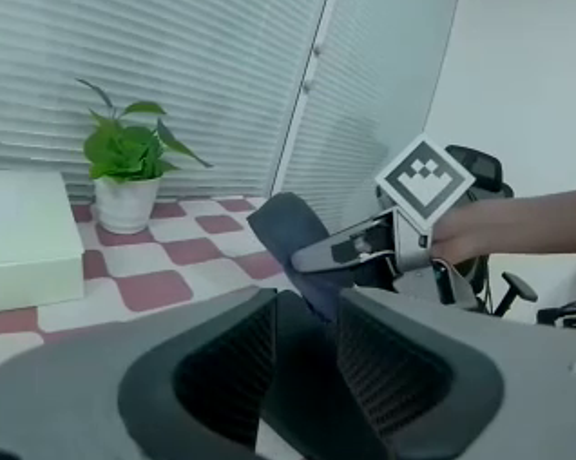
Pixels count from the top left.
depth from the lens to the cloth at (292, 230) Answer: About 30.4 cm.
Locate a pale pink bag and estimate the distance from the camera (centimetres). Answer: I can't answer that: there isn't a pale pink bag in the photo.
